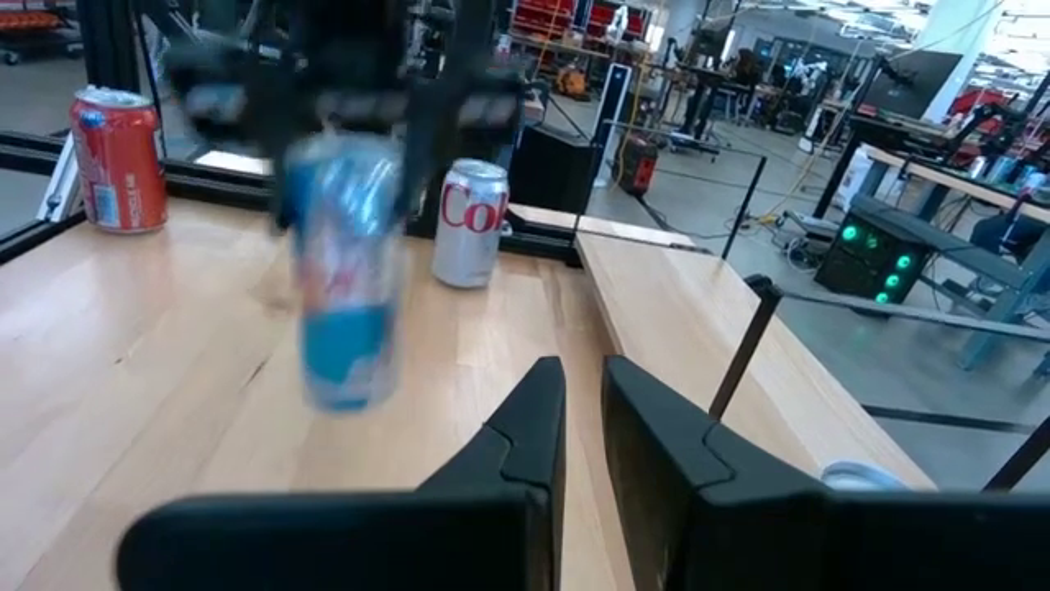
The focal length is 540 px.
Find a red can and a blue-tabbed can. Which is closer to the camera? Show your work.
Red can: at (115, 115), depth ≈ 46.6 cm
Blue-tabbed can: at (358, 289), depth ≈ 24.7 cm
Compare the depths: 24.7 < 46.6
Answer: blue-tabbed can
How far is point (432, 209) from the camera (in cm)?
64.6
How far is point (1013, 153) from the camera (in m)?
2.836
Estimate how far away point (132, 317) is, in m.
0.410
